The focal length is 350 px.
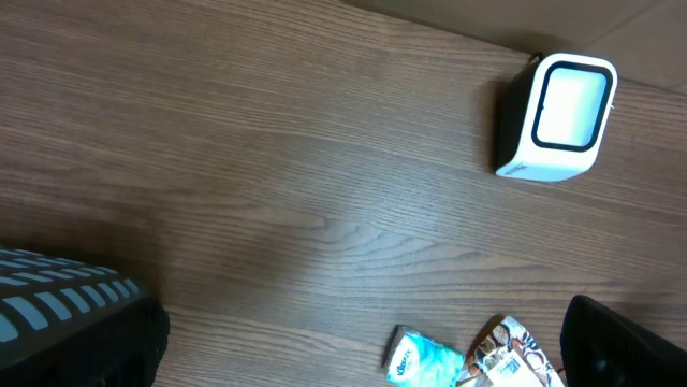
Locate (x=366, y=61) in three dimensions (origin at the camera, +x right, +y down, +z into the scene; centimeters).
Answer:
(2.5, -15.7, 41.2)

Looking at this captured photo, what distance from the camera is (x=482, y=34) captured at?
42.1 centimetres

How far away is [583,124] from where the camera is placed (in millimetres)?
354

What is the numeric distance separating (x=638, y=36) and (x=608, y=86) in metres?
0.091

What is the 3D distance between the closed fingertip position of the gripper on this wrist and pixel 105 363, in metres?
0.055

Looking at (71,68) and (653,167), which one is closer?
(71,68)

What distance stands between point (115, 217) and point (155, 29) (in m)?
0.213

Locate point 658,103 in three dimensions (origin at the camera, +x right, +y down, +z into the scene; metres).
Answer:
(0.408, -0.119, 0.449)

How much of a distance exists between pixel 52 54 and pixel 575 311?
1.662 feet

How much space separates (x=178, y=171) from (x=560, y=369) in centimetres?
38.3

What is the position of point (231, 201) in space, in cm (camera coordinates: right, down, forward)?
(-12.5, 0.7, 38.1)

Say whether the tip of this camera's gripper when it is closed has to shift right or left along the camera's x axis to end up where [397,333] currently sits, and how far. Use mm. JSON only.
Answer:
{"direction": "right", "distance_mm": 58}

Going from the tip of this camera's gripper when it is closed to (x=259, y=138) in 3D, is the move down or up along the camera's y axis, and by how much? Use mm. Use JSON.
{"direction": "up", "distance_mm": 97}

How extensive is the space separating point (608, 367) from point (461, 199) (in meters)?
0.357

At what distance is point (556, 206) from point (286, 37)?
38.2 centimetres

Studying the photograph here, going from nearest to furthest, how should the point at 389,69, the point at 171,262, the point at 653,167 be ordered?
the point at 171,262 → the point at 389,69 → the point at 653,167

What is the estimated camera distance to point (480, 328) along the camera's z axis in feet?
1.311

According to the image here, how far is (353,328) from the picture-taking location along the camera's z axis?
38.4cm

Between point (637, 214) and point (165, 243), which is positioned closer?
point (165, 243)

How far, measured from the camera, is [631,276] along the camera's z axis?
425 millimetres

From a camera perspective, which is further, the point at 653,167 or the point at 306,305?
the point at 653,167

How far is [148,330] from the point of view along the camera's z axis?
0.288 ft

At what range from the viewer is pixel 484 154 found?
0.417m

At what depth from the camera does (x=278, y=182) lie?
0.389 meters

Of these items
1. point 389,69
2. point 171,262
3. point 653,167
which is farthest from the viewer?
point 653,167

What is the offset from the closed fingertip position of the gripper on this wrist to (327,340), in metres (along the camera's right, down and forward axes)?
(-0.018, 0.125, 0.285)

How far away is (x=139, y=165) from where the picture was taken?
1.227 ft
